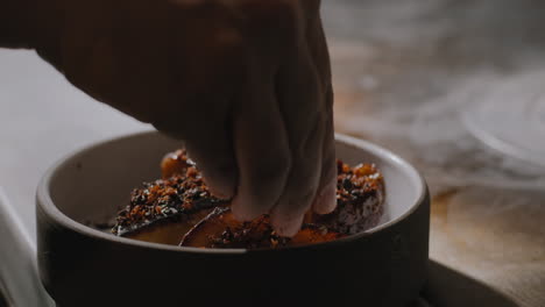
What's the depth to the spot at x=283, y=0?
35.2 cm.
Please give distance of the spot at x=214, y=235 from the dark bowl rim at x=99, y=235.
5.2 cm.
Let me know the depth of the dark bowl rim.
38.7 cm.
